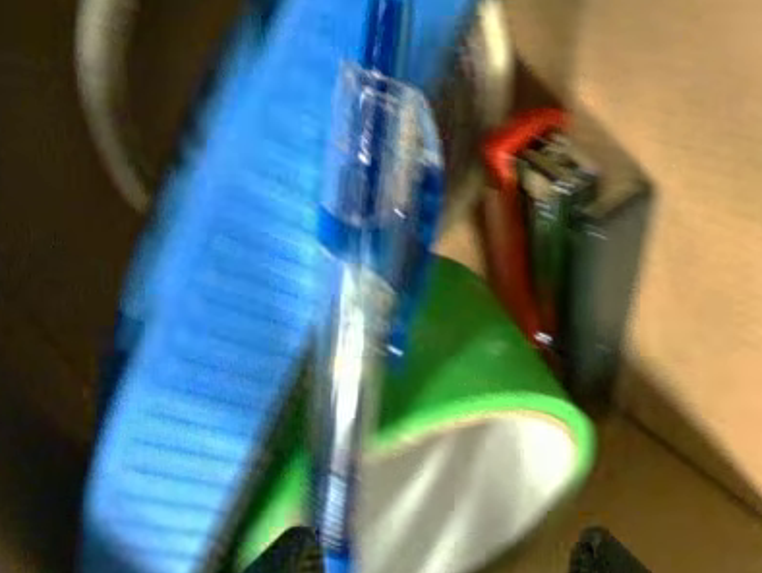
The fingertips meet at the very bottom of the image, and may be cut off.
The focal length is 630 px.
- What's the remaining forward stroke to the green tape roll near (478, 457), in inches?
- 2.1 inches.
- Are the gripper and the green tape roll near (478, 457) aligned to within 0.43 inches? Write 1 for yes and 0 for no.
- 0
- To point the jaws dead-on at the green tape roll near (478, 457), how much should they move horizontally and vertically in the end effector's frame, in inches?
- 0.2 inches to the right, then 0.9 inches down.
